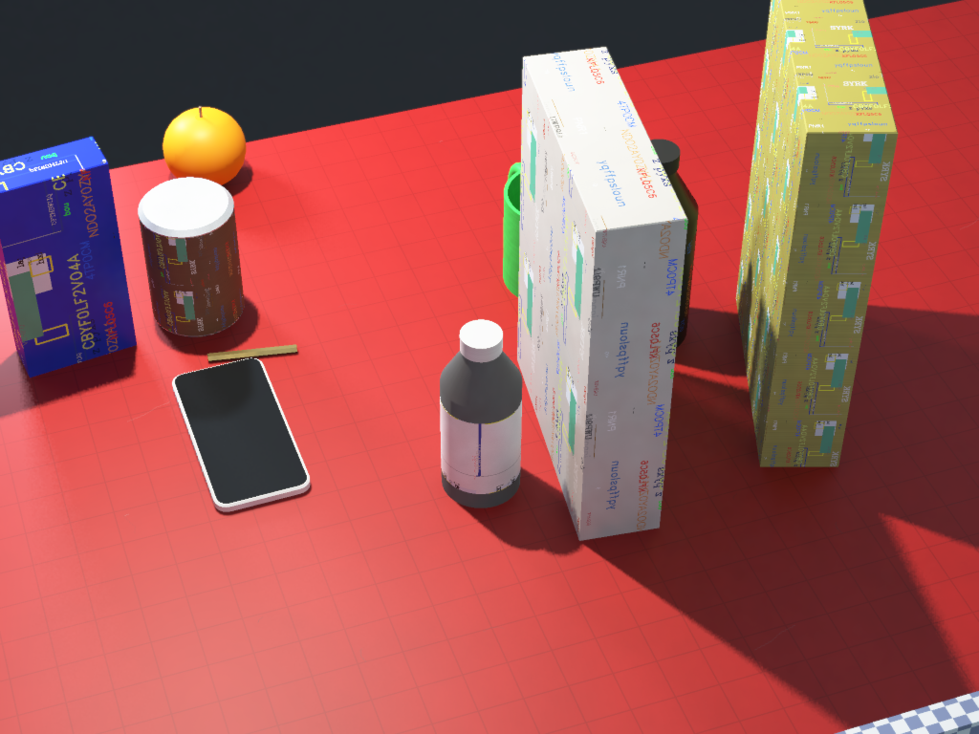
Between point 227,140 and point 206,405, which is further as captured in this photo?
point 227,140

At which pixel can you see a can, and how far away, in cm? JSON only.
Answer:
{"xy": [191, 256], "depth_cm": 151.3}

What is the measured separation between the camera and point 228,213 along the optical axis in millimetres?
1518

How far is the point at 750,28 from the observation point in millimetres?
3256

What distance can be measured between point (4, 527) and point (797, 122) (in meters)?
0.63

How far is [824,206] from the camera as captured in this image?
1302 mm

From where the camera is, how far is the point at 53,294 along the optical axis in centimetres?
149.7

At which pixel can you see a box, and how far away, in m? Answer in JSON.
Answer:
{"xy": [598, 290], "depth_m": 1.254}

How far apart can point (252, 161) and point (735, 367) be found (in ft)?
1.59

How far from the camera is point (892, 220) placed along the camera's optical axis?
1.69 meters

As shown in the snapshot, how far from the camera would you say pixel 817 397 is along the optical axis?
1421 mm

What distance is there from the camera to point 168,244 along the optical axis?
59.29 inches

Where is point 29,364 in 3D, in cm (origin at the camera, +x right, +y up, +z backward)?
(-35.8, 0.2, -152.9)

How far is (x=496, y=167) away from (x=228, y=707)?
620 millimetres

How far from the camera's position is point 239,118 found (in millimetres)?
3064

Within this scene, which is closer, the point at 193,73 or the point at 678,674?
the point at 678,674

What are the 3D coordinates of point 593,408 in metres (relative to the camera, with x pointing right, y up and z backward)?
(0.070, -0.028, -1.326)

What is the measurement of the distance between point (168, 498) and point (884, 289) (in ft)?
2.00

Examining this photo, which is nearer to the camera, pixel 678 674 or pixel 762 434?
pixel 678 674
